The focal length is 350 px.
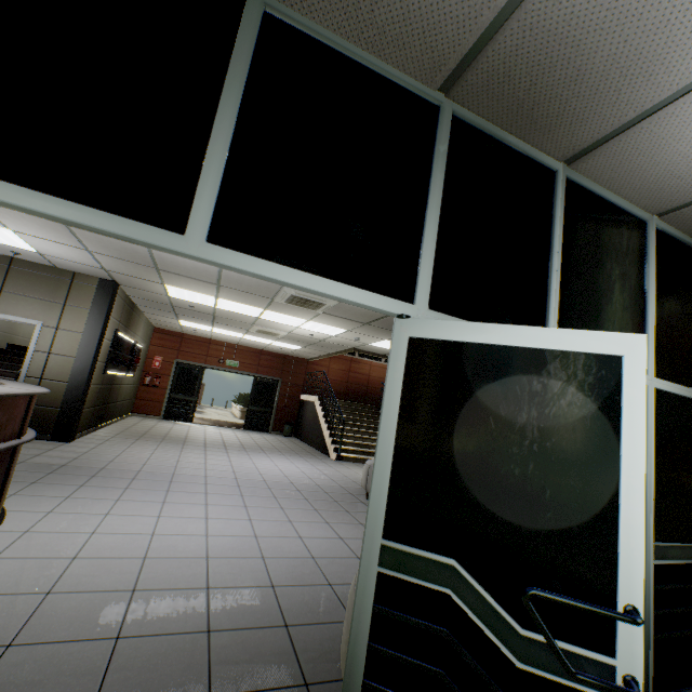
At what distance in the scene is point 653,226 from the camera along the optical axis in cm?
262

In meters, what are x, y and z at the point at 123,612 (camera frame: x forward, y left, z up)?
(2.22, 1.42, -1.71)

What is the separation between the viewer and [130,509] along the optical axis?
3.89 metres

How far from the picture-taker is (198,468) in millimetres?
6277

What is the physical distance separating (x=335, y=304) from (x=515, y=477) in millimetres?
4957

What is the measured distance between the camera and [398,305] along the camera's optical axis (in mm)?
1692

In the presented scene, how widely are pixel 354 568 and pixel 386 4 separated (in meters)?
4.11

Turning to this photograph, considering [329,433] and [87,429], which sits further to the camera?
[329,433]

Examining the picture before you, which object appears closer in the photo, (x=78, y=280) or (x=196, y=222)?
(x=196, y=222)

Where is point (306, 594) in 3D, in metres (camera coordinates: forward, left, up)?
(2.77, 0.32, -1.99)

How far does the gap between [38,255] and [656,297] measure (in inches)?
347

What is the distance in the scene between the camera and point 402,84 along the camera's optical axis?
6.10 feet

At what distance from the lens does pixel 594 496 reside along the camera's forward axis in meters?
1.33

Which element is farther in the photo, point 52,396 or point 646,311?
point 52,396

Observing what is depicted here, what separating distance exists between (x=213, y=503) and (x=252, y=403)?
988cm

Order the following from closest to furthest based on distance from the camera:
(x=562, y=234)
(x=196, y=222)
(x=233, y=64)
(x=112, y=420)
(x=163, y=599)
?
(x=196, y=222) < (x=233, y=64) < (x=562, y=234) < (x=163, y=599) < (x=112, y=420)

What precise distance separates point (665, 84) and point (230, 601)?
4.04m

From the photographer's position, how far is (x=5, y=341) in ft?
32.0

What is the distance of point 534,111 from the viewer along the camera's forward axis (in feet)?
6.39

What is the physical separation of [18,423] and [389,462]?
333cm

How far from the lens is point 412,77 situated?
187cm

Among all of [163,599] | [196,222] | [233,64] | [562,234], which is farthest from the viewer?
[163,599]

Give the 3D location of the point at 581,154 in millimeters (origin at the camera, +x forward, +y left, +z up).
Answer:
(2193, -1491, 1217)
